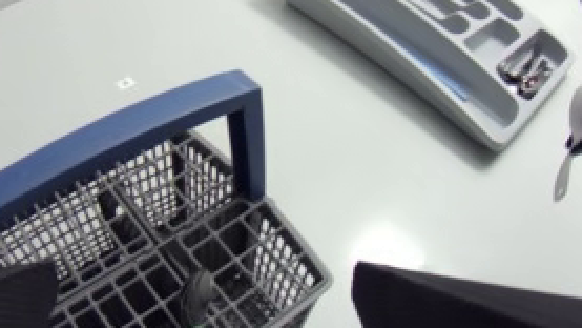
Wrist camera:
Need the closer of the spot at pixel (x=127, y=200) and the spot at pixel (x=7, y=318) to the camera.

The spot at pixel (x=7, y=318)

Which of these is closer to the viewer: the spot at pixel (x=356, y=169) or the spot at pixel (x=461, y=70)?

The spot at pixel (x=356, y=169)

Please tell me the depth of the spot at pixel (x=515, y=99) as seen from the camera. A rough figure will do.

500 mm

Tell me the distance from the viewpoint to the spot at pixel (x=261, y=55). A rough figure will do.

540 mm

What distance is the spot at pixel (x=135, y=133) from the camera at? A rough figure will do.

167 mm

